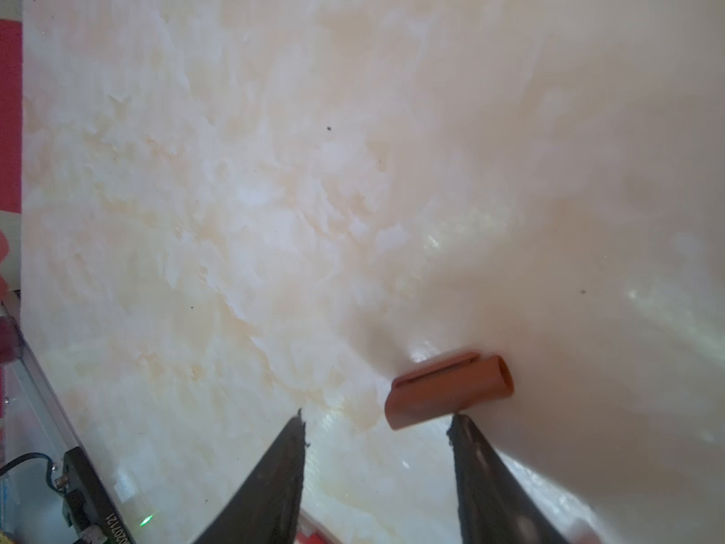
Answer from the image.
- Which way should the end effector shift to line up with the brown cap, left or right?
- Right
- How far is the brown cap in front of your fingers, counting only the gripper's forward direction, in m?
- 0.006 m
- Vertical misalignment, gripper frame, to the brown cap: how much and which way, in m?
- Up 0.010 m
